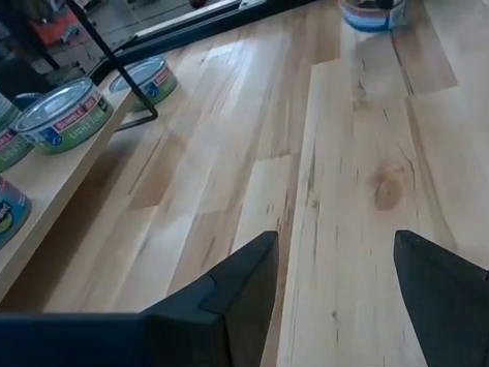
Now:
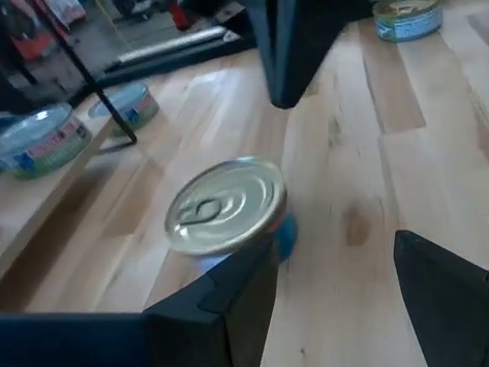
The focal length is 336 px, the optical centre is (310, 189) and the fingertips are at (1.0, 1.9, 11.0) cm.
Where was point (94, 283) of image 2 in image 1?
[125, 252]
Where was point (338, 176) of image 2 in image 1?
[364, 139]
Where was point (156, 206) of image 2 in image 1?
[179, 177]
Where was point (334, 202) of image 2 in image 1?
[360, 165]
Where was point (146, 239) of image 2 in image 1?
[171, 209]
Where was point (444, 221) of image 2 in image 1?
[480, 184]
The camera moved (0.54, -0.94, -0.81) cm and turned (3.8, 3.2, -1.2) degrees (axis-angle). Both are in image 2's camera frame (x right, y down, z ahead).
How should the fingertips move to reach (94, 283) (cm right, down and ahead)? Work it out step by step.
Same point in image 1: (125, 252)
Lens distortion: small
Corrected for the turn = (125, 252) rotated by (-3.8, -3.2, 1.2) degrees = (95, 274)
Disparity in y = 274 - 283 = -9 px, too small to triangulate
Estimated depth ≈ 26.3 cm
Right of the camera ≈ -17.1 cm
Down from the camera ≈ 7.5 cm
Offset = (right, down, depth) - fingertips = (-17.1, 7.5, 26.3) - (1.0, 1.9, 11.0) = (-18.1, 5.6, 15.3) cm
Would the fingertips close on that exact spot? no
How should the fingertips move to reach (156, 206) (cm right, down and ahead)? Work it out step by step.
Same point in image 1: (179, 177)
Lens distortion: small
Corrected for the turn = (179, 177) rotated by (-3.8, -3.2, 1.2) degrees = (157, 196)
Disparity in y = 196 - 206 = -10 px
Pixels from centre = 196 - 189 = 7 px
Depth = (focal length × move down - pixels from centre × move ahead) / disparity = (336 × (-0.94) - 7 × (-0.81)) / (-10) = (-315.84 - (-5.67)) / (-10) = -310.17 / (-10) = 31.0 cm
Right of the camera = (x - centre x) × depth / focal length = (156 - 310) × 31.0 / 336 = -14.2 cm
Down from the camera = (y - centre y) × depth / focal length = (206 - 189) × 31.0 / 336 = 1.6 cm
Offset = (right, down, depth) - fingertips = (-14.2, 1.6, 31.0) - (1.0, 1.9, 11.0) = (-15.2, -0.3, 20.0) cm
Would the fingertips close on that exact spot? no
